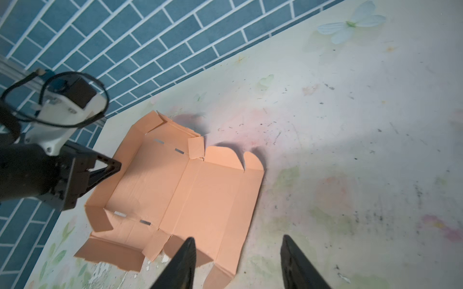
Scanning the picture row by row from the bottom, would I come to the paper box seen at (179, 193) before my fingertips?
no

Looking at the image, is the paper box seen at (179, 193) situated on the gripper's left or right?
left

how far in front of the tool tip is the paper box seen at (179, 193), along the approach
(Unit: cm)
20.3

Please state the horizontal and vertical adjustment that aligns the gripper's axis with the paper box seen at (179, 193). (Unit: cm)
11.3 to the left, then 13.6 down

